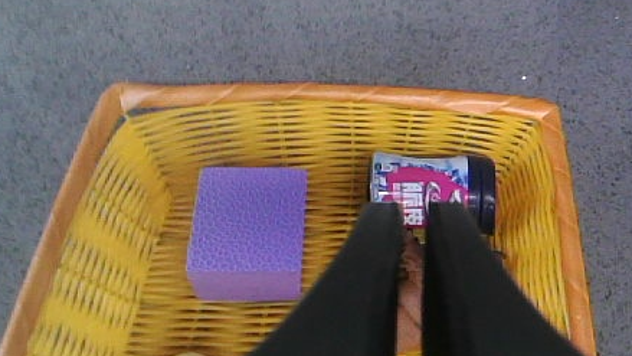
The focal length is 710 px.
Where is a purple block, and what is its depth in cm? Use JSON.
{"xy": [249, 212], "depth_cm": 39.4}
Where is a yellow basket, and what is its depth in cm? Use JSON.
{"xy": [105, 307], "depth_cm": 39.9}
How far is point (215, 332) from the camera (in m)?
0.41
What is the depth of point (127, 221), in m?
0.42
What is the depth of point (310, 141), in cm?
46.1
